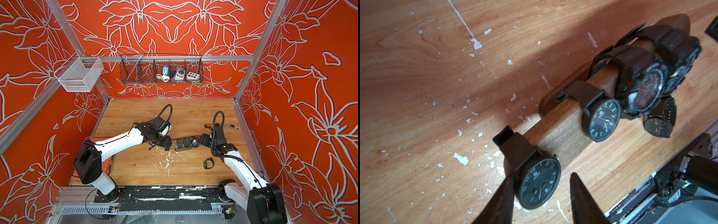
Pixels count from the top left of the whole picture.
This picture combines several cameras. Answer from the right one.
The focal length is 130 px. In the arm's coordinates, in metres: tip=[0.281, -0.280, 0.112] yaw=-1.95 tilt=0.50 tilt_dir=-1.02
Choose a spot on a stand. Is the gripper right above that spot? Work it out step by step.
Stand: pixel (565, 135)
Going straight down, the gripper lands at: (541, 179)
Offset right in the picture ~ 0.025 m
Offset up in the picture ~ 0.027 m
Picture right, in the arm's axes = (cos(yaw), sin(yaw)) = (cos(-1.95), sin(-1.95)) = (-0.370, -0.929)
Picture up, in the arm's axes = (-sin(yaw), cos(yaw)) = (0.929, -0.370)
Move = offset right * picture right + offset up * picture up = 0.025 * (-0.370, -0.929) + 0.027 * (0.929, -0.370) = (0.016, -0.033) m
New position = tip + move = (0.281, -0.280) + (0.016, -0.033) = (0.297, -0.313) m
Length of the move = sqrt(0.016**2 + (-0.033)**2) = 0.037 m
Lined up (within 0.02 m)? 0.037 >= 0.02, so no
